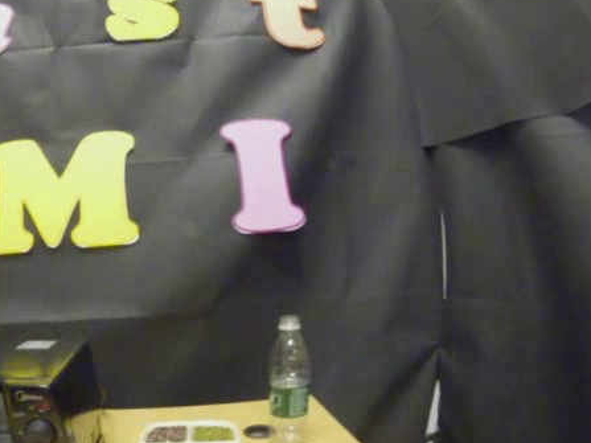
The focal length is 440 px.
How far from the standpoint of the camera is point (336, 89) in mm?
1063

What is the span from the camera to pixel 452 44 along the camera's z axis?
0.945 m

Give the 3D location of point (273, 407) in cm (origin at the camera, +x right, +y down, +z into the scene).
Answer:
(-2.3, 31.7, 58.7)

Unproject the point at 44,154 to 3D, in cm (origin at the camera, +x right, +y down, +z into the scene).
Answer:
(-55.2, -19.9, 83.6)

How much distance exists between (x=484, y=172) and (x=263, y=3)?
776 millimetres

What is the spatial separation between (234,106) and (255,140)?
0.379 ft

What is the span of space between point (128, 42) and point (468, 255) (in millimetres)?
1011

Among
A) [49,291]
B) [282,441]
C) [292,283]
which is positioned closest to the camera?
[282,441]

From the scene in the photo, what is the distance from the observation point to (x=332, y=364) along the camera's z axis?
3.154 feet

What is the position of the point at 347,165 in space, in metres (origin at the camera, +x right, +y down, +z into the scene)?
(0.133, -0.159, 1.056)

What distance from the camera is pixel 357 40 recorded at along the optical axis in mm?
1127

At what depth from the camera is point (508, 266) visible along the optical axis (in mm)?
822

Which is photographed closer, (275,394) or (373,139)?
(275,394)

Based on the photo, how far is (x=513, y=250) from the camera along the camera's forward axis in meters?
0.811

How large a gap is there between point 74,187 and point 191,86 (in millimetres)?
397

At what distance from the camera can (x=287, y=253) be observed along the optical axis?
38.20 inches

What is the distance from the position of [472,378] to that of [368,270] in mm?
391

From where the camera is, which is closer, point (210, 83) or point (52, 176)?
point (52, 176)

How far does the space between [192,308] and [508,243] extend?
2.314 ft

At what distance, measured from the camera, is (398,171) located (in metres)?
1.079

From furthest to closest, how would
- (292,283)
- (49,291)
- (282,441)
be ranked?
(292,283) → (49,291) → (282,441)

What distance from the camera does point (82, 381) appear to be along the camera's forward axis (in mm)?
488

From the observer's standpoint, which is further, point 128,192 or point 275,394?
point 128,192
